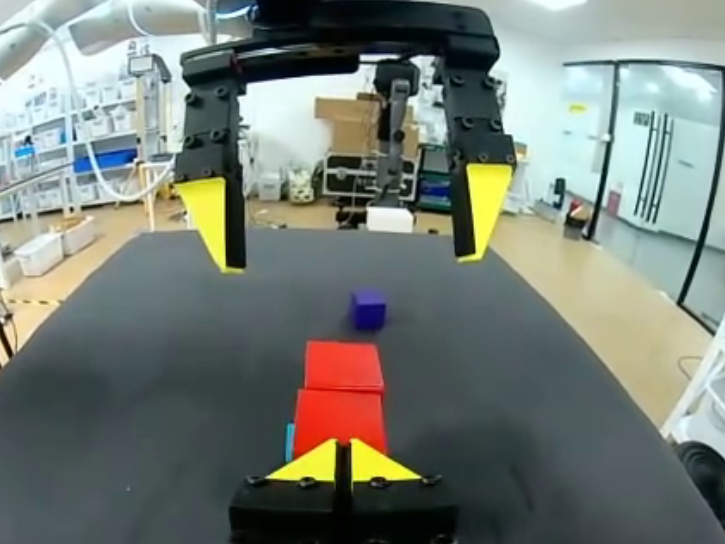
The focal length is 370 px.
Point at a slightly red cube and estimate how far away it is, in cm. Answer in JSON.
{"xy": [336, 365], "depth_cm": 14.4}
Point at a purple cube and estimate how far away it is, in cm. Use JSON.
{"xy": [367, 302], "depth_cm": 37.3}
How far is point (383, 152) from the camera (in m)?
2.32
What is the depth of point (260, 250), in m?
0.55
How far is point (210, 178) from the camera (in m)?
0.12
